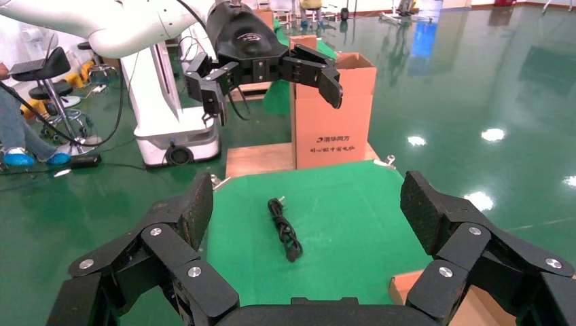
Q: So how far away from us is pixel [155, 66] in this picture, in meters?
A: 1.927
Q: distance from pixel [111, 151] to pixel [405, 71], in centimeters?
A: 308.0
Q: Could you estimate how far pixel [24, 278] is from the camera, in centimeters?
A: 148.6
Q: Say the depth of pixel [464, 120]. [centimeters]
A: 234.2
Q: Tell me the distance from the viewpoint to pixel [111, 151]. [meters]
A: 2.474
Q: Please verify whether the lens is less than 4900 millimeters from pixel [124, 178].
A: Yes
